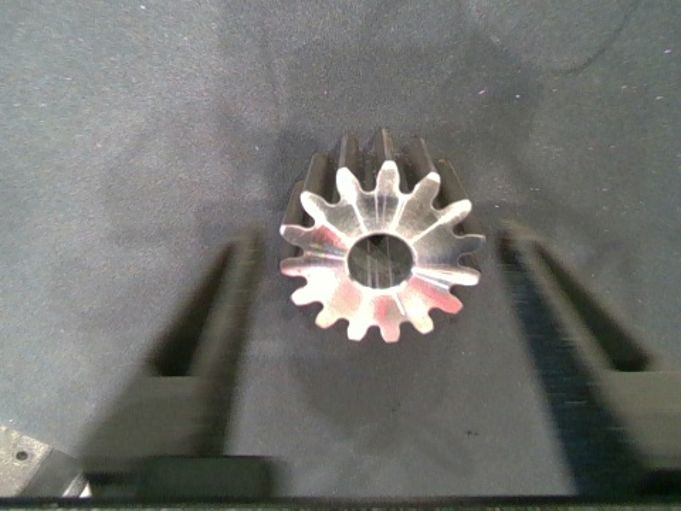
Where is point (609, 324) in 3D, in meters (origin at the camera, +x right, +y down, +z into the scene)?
(0.052, 0.013, 0.089)

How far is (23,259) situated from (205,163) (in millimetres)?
74

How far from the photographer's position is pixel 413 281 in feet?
0.353

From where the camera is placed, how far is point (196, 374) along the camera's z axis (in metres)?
0.077

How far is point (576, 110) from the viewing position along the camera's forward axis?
12.2cm

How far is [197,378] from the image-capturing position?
0.075 m

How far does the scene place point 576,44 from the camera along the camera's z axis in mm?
114

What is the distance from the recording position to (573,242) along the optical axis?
0.141 meters

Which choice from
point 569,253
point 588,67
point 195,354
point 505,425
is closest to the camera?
point 195,354

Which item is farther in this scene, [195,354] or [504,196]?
[504,196]

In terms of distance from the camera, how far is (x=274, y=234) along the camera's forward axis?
144 mm

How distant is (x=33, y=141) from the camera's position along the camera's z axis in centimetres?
13.1

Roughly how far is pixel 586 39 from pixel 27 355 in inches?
8.23

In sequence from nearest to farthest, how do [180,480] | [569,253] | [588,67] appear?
[180,480], [588,67], [569,253]

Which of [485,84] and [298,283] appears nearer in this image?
[485,84]

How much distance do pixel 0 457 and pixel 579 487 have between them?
33.2 cm

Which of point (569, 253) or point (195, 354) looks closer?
point (195, 354)

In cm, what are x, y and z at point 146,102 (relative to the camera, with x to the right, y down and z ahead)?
(-5.3, -4.2, 12.5)

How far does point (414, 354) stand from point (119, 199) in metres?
0.110

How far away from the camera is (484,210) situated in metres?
0.137

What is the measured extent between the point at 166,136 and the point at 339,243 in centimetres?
6.3

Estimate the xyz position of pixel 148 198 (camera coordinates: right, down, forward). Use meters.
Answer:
(-0.058, -0.017, 0.139)
